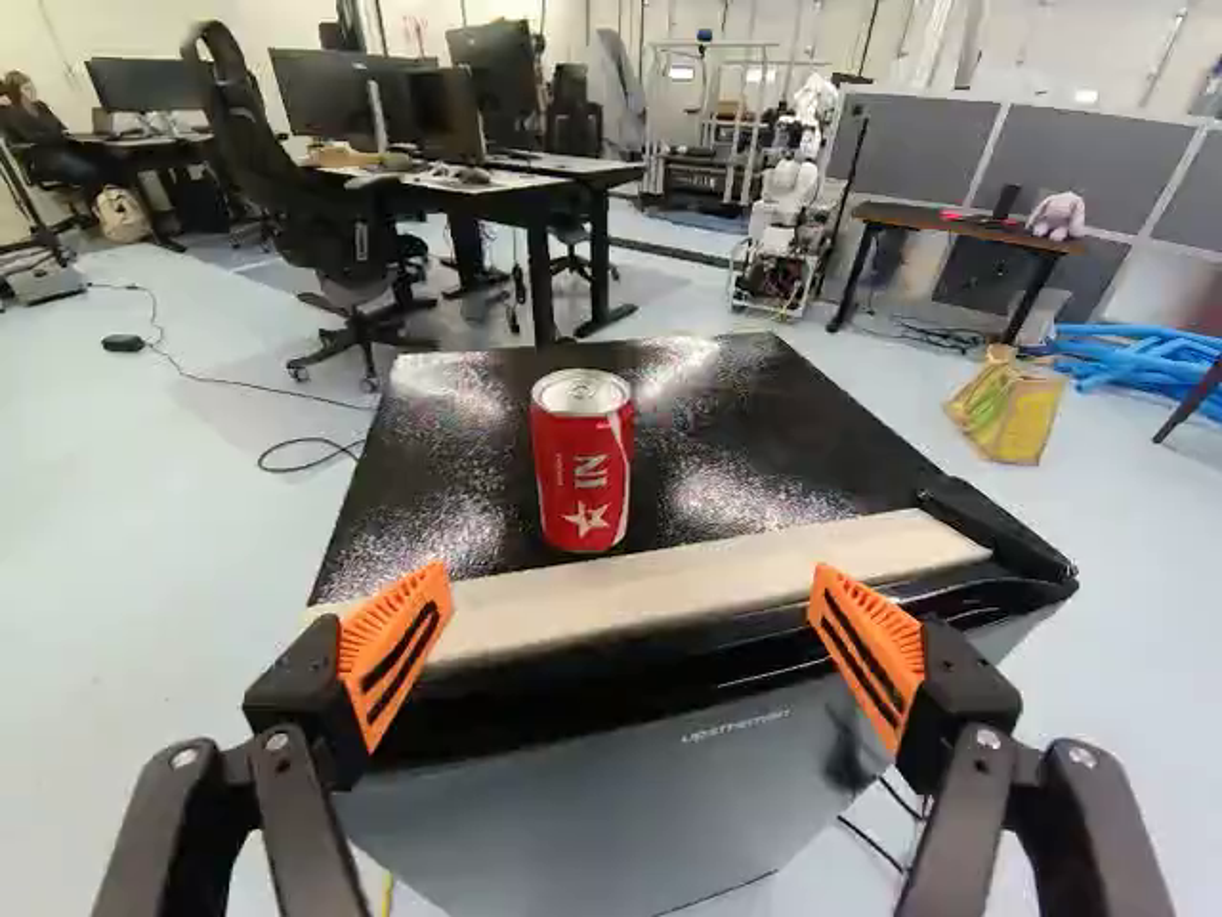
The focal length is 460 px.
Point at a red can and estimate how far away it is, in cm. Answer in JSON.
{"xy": [583, 469], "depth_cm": 26.0}
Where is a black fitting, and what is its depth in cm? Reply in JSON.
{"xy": [993, 530], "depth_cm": 30.7}
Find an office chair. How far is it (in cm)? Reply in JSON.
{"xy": [327, 201], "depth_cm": 153.6}
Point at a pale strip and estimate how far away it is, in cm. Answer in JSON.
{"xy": [688, 587], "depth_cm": 27.7}
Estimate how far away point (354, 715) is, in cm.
11.8
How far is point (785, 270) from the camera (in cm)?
274.3
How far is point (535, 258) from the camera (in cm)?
200.6
